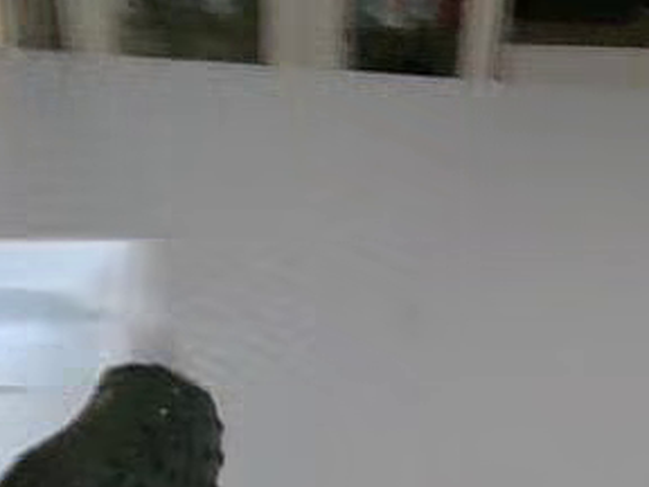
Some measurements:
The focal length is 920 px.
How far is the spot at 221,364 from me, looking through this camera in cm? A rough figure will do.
31
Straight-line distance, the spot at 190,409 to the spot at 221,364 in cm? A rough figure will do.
21
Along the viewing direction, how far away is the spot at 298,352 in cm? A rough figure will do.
32
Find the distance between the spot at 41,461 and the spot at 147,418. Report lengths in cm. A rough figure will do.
1
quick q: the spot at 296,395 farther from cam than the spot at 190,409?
Yes.
